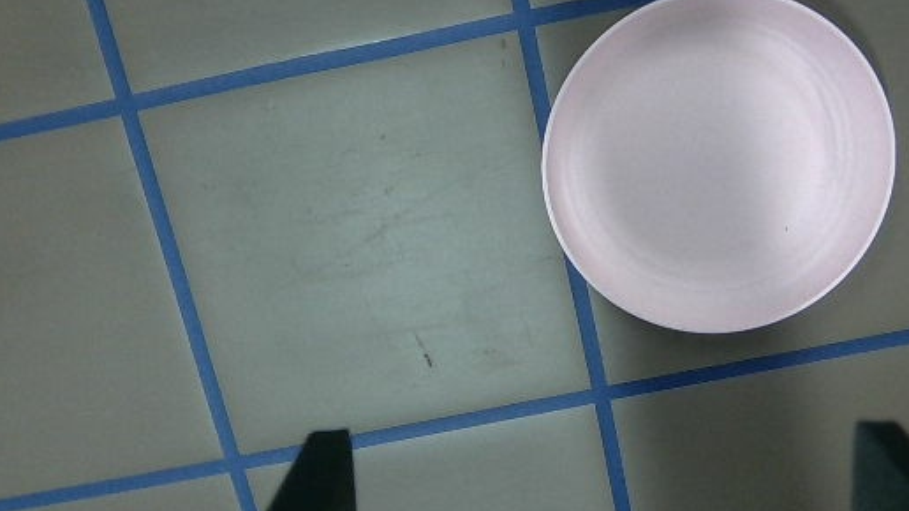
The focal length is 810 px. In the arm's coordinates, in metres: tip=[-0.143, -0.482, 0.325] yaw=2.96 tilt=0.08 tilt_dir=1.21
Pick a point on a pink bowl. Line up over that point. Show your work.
Pink bowl: at (717, 168)
Going straight down, the gripper lands at: (562, 152)
Offset right in the picture ≈ 0.093 m
Offset up in the picture ≈ -0.012 m
Picture right, in the arm's axes = (cos(yaw), sin(yaw)) = (cos(2.96), sin(2.96)) = (-0.984, 0.181)
Picture up, in the arm's axes = (-sin(yaw), cos(yaw)) = (-0.181, -0.984)
Move = offset right × picture right + offset up × picture up = 0.093 × (-0.984, 0.181) + (-0.012) × (-0.181, -0.984) = (-0.089, 0.029) m
Goal = tip + move = (-0.143, -0.482) + (-0.089, 0.029) = (-0.232, -0.453) m
Length of the move = √((-0.089)² + 0.029²) = 0.094 m
Lined up before the move (within 0.02 m)? 0.094 ≥ 0.02, so no
